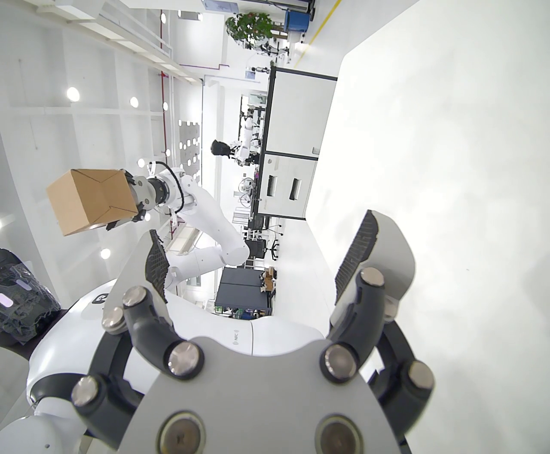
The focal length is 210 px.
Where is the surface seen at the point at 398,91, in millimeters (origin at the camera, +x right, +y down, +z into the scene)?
(248, -242, 362)

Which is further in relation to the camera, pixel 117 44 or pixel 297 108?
pixel 117 44

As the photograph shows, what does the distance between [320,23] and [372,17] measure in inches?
80.07

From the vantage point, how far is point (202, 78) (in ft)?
20.952

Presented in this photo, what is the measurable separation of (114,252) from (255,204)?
528.4 centimetres

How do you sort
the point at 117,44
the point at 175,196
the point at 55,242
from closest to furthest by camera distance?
the point at 175,196
the point at 55,242
the point at 117,44

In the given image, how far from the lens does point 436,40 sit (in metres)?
0.270

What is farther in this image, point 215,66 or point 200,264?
point 215,66

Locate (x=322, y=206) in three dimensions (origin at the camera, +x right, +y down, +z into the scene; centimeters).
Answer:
(19.1, -4.9, 69.2)

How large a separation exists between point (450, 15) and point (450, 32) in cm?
2.6

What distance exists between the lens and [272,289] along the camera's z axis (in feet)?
17.148

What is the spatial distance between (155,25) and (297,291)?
7.456 m

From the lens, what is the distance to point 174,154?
22.256 ft

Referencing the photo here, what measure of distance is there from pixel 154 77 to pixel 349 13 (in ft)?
19.288

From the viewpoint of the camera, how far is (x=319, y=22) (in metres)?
3.027

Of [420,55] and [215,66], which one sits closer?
[420,55]

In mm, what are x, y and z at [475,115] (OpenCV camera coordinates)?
(242, -123, 213)

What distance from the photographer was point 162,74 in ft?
19.993

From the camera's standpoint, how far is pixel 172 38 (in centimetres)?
584.8

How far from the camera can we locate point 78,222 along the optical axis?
294 mm

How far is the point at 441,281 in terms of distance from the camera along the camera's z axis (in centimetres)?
24.0

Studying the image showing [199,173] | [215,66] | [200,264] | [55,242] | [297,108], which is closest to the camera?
[200,264]

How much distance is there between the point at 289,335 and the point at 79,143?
5097 mm
